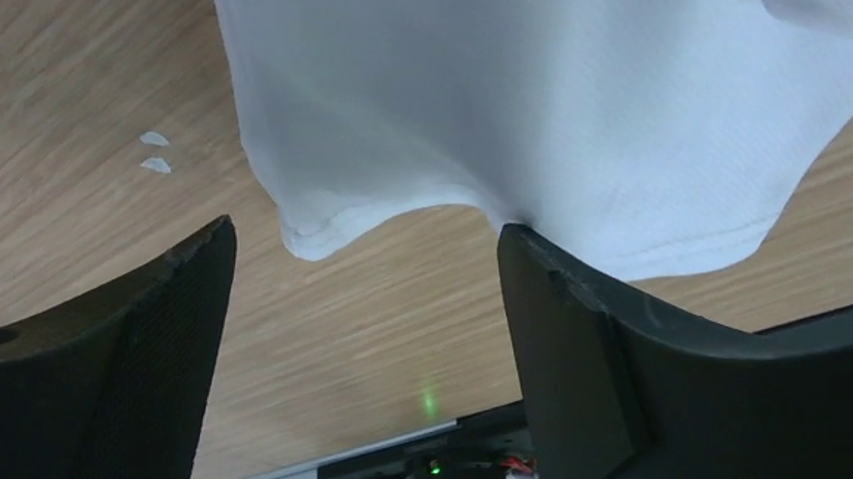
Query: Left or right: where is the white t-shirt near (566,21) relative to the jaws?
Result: right
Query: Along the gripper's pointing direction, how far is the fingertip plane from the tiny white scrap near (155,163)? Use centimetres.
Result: 1.9cm
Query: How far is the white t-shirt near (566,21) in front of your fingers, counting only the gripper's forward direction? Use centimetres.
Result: 0.6cm
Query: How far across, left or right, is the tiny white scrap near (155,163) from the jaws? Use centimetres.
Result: left: 5.8cm
